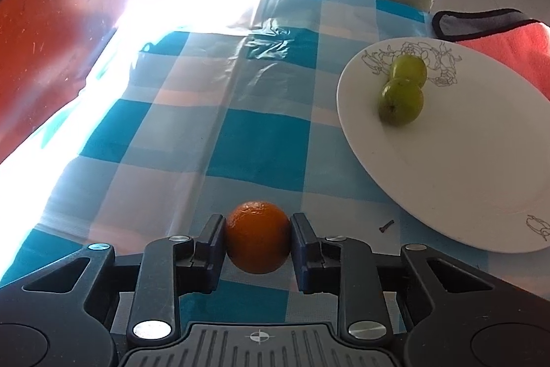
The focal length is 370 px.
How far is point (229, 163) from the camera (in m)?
0.216
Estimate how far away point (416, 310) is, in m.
0.072
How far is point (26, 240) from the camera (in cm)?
17.3
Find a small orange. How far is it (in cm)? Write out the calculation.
Location: (258, 228)
Endpoints: (257, 201), (257, 274)
Size in the image = 274 - 201 = 73 px
Physical size: about 2.8 cm
Depth = focal length * physical size / size in the image = 370 * 2.8 / 73 = 14.2 cm
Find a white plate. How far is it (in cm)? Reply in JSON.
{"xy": [488, 166], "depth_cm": 21.5}
